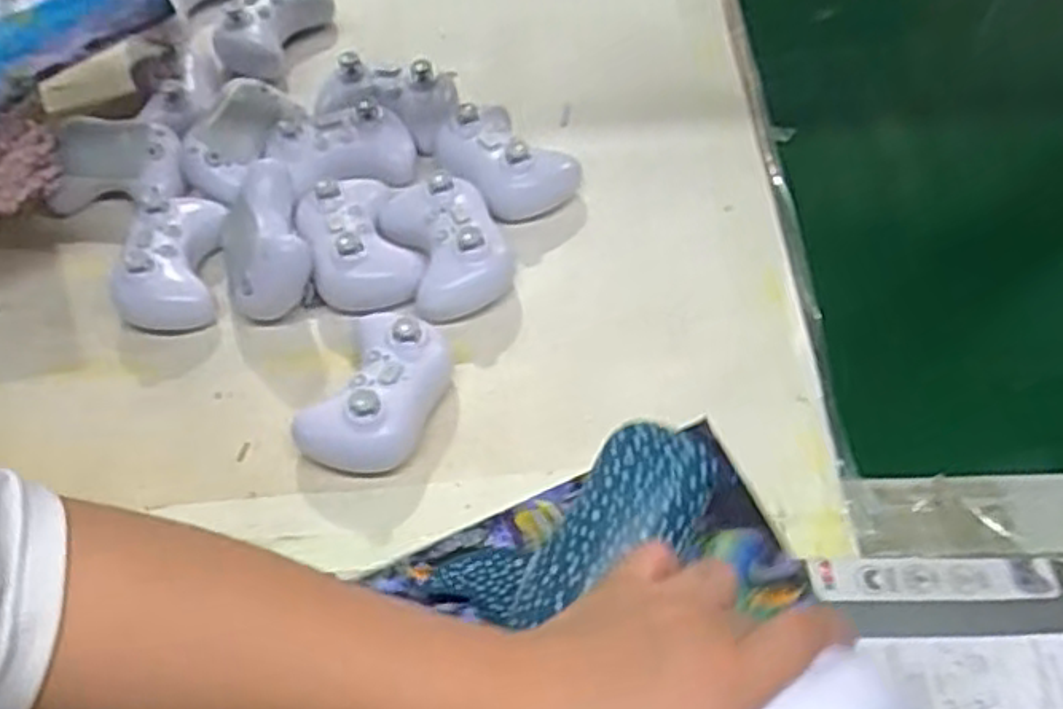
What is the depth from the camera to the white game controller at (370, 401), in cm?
54.7
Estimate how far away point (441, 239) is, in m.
0.586
